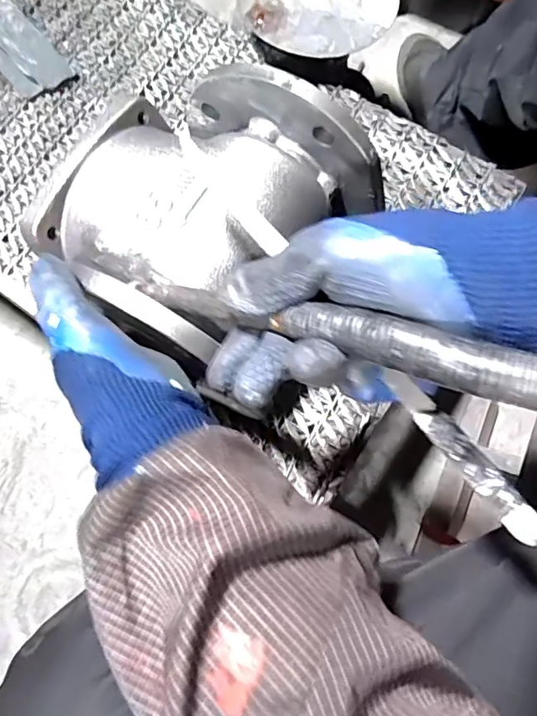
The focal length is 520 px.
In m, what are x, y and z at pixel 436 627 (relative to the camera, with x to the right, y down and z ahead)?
(0.085, 0.136, 0.271)

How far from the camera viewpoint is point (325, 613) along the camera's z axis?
0.679ft

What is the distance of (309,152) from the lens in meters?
0.384

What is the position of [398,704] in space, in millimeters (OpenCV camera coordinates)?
(46, 123, 192)

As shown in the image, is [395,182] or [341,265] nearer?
[341,265]

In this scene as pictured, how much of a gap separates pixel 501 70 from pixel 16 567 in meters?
0.744

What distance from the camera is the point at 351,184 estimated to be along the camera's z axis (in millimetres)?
391

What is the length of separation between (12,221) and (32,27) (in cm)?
23.1

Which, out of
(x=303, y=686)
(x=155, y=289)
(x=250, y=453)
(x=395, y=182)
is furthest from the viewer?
(x=395, y=182)

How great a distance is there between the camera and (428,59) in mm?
746

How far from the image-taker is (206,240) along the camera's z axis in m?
0.342

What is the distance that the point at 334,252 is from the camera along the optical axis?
8.62 inches

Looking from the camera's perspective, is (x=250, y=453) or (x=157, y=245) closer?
(x=250, y=453)

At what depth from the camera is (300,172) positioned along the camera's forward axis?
0.366m

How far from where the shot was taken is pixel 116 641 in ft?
0.698

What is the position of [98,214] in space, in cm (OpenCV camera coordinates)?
(-12.1, -10.2, 36.4)

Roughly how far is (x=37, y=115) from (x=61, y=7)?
0.142 meters

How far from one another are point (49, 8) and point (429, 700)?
707 mm

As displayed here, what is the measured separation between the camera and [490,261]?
202 mm

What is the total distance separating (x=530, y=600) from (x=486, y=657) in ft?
0.138

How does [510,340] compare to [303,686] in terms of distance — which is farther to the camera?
[510,340]

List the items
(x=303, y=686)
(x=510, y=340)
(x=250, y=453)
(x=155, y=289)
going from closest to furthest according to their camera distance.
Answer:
1. (x=303, y=686)
2. (x=510, y=340)
3. (x=250, y=453)
4. (x=155, y=289)

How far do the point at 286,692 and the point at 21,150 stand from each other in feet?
1.791
